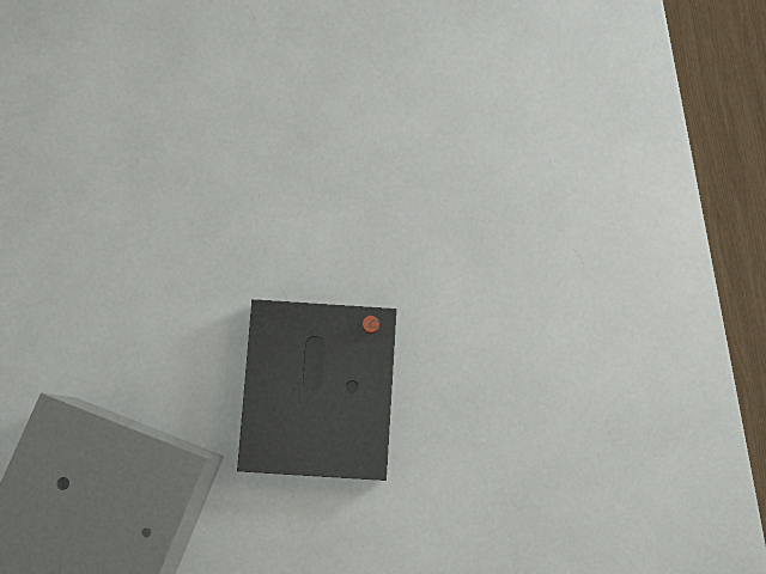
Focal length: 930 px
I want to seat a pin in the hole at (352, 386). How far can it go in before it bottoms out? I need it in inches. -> 0.3
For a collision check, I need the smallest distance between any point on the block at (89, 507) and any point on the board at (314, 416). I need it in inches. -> 0.4
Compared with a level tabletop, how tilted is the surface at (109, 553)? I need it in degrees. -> 0
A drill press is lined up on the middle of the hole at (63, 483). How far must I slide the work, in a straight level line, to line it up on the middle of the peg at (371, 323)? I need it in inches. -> 6.1
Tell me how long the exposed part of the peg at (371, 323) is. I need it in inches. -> 0.4
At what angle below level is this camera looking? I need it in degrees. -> 81
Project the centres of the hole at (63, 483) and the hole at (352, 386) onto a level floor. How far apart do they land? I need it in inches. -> 5.3
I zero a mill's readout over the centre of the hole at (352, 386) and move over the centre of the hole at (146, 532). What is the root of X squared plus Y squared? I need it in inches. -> 4.4
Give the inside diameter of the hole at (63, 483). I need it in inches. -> 0.2
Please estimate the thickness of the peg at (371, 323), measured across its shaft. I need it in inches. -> 0.3
